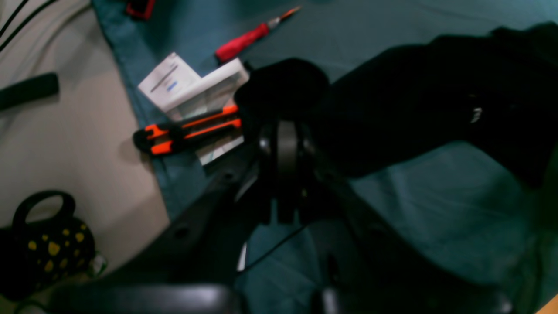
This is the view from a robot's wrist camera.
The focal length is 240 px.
range pixel (x=483, y=230) to the orange knife @ (x=192, y=130) = 415 millimetres
sensor-to-orange knife @ (x=192, y=130) distance = 304 millimetres
camera depth of pixel (x=446, y=144) = 325 millimetres
camera range to pixel (x=539, y=216) = 321 millimetres
pixel (x=483, y=230) range from camera = 322 millimetres
measured depth of pixel (x=359, y=28) = 325 millimetres
pixel (x=198, y=104) depth value = 317 millimetres
